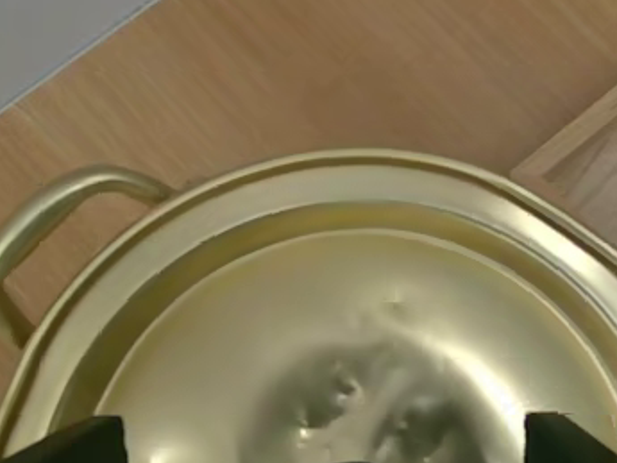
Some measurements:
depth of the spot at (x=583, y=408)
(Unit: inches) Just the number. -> 5.9
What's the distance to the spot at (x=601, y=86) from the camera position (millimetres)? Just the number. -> 250
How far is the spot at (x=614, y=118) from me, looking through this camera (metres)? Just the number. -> 0.228
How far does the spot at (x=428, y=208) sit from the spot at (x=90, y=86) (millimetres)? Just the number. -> 165
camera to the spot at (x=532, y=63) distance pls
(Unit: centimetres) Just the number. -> 25.7
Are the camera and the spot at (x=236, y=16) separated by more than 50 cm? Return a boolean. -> False
